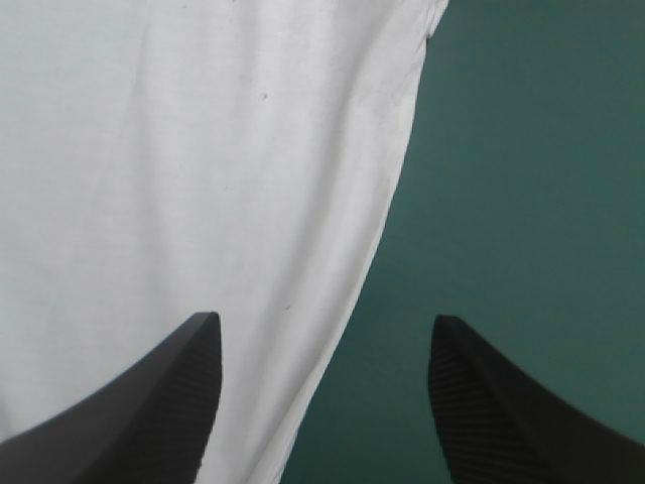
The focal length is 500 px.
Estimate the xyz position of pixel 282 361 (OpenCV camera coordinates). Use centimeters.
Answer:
(-1.9, 7.1, 24.8)

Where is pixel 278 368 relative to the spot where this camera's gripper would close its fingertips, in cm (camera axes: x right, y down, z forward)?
(-2.3, 4.2, 12.6)

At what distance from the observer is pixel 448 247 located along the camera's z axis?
0.259m

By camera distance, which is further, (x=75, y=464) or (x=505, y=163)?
(x=505, y=163)

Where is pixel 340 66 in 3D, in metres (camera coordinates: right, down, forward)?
(0.010, -0.080, 0.261)

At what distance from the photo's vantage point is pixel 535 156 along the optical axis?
264 mm

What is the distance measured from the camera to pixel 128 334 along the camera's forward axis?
0.798 ft

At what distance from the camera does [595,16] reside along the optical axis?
10.67 inches

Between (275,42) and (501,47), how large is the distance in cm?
12.0

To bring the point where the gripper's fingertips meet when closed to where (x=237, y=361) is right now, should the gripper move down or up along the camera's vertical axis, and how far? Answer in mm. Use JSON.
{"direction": "down", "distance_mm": 38}

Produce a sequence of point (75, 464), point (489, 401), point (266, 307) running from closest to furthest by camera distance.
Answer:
point (75, 464), point (489, 401), point (266, 307)

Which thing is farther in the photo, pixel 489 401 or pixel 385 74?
pixel 385 74

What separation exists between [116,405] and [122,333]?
0.587ft

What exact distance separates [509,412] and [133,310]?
8.05 inches

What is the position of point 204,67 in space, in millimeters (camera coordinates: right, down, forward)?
(-60, -77, 254)

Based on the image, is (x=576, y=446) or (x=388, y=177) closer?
(x=576, y=446)

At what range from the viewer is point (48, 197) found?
24.5 cm

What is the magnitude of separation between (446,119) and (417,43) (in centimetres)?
4.3

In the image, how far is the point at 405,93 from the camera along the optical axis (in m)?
0.262

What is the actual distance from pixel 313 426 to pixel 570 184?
183 millimetres

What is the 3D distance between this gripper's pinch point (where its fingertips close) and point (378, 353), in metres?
0.140

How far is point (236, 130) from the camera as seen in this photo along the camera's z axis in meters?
0.254

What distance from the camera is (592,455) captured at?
67mm

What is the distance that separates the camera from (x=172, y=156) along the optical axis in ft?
0.816

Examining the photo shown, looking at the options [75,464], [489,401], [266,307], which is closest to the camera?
[75,464]

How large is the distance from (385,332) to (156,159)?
144 mm

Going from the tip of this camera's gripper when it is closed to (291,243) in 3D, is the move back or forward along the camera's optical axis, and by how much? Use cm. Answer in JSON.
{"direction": "forward", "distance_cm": 13.0}
